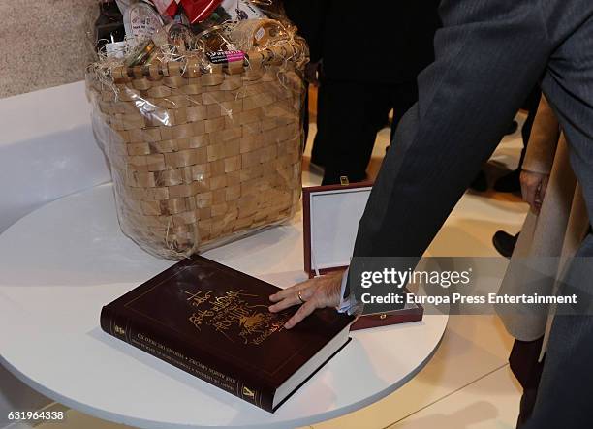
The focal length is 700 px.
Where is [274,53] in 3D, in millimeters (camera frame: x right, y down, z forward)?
(-32, -237, 1034)

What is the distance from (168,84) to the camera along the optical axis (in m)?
0.97

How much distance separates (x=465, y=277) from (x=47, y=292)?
1.56m

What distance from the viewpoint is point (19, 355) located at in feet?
2.98

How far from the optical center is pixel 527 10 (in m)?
0.65

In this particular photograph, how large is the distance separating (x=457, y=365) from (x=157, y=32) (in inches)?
48.6

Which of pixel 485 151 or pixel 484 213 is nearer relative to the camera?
pixel 485 151

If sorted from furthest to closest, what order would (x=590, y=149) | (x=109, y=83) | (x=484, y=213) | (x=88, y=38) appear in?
1. (x=484, y=213)
2. (x=88, y=38)
3. (x=109, y=83)
4. (x=590, y=149)

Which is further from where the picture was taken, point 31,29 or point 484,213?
point 484,213

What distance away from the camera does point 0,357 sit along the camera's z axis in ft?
3.00

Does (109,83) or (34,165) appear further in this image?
(34,165)

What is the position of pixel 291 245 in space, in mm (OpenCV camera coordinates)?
(-9, 52, 1167)

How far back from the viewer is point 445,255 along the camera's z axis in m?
2.37

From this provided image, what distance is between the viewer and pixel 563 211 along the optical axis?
4.35 ft

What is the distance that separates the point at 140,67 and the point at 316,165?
1905 mm

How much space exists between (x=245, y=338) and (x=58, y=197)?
1.91 ft

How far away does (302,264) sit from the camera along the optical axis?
1.12 m

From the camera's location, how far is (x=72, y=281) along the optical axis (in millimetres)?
1056

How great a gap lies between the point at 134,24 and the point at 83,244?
0.36 m

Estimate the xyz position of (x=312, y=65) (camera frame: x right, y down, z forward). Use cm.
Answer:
(5, -50, 234)

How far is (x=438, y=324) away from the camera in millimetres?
1022

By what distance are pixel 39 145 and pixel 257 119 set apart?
0.43 metres

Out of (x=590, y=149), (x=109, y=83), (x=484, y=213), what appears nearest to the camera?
(x=590, y=149)
